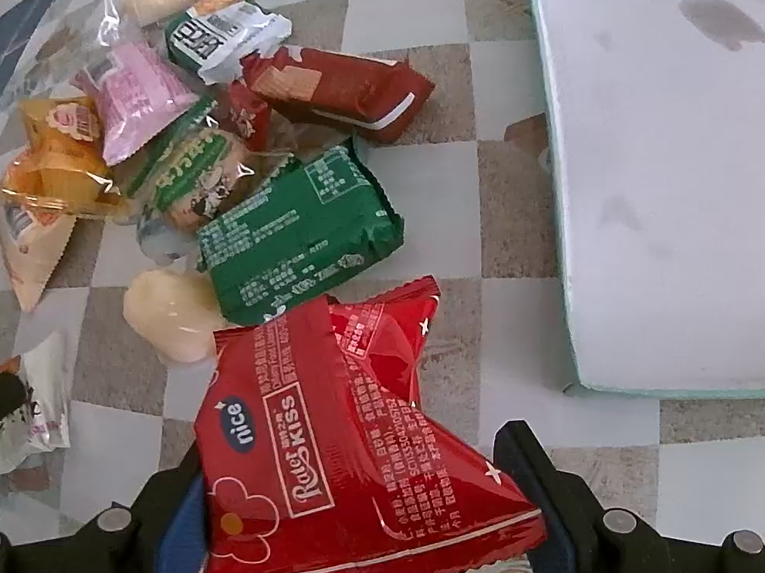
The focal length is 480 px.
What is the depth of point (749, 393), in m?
0.118
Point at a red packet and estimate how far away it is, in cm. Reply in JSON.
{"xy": [337, 492], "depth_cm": 7.8}
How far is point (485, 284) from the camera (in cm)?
16.6
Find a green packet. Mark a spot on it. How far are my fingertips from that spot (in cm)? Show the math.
Where the fingertips would meet: at (365, 430), depth ≈ 12.9 cm
Green packet: at (320, 220), depth ≈ 16.5 cm
Forward = object depth - fingertip depth = 16.5 - 12.9 = 3.6 cm
Right of the fingertips ≈ -1.5 cm
Down from the fingertips ≈ -6.4 cm
Total distance = sqrt(forward^2 + right^2 + down^2) = sqrt(3.6^2 + (-1.5)^2 + (-6.4)^2) = 7.5 cm
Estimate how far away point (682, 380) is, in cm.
13.5
